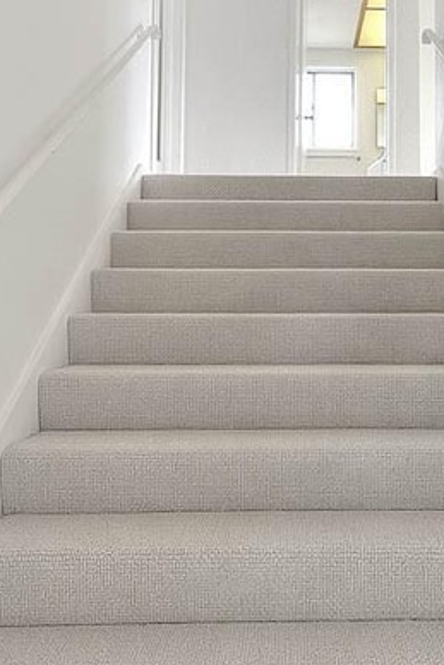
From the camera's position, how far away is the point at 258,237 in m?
3.39

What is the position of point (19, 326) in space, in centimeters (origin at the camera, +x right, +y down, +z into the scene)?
(-50, -2, 245)

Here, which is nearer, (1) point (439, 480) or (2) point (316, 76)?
(1) point (439, 480)

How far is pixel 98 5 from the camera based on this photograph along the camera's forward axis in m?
3.20

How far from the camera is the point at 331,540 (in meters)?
1.95

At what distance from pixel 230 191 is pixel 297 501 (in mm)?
2191

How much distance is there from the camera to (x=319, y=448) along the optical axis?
2.22 metres

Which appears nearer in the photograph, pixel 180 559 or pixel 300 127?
pixel 180 559

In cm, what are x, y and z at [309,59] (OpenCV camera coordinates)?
(101, -315, 1064)

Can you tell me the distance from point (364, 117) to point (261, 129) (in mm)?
4679

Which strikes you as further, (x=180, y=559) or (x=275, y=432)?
(x=275, y=432)

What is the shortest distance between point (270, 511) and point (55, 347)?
887mm

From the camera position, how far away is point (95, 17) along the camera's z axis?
3.16 m

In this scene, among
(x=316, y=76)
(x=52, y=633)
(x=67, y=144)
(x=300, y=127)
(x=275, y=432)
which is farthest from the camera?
(x=316, y=76)

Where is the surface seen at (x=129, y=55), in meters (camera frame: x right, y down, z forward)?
(-0.36, -1.09, 3.70)

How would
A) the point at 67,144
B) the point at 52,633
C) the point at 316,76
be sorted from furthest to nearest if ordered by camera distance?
the point at 316,76
the point at 67,144
the point at 52,633

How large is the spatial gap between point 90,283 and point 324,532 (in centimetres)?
146

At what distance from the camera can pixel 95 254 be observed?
328 centimetres

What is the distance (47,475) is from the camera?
2255mm

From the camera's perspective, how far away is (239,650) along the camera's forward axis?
1785mm

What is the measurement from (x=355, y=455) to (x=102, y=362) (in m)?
0.97

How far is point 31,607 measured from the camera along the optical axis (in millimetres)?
1964

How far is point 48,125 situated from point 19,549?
3.97ft
